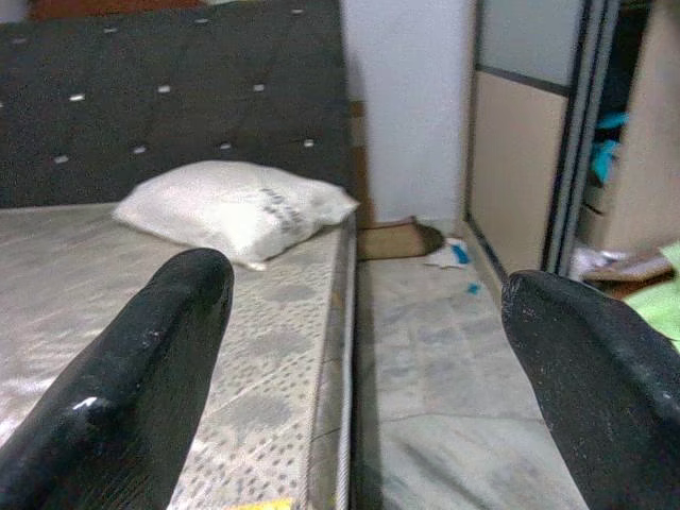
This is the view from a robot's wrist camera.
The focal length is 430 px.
What is the depth value of the surface at x=12, y=286 in millimeters?
916
Guess how far the surface at x=131, y=326 is from the lens. Answer in millimeters.
67
Depth estimate for the surface at x=437, y=395, please. Answer in millimeters.
1052
Tell me the distance from the camera to the surface at x=648, y=412. Answer in millimeters.
60
For this image, determine the depth of the surface at x=173, y=201. Answer in millimeters.
1027
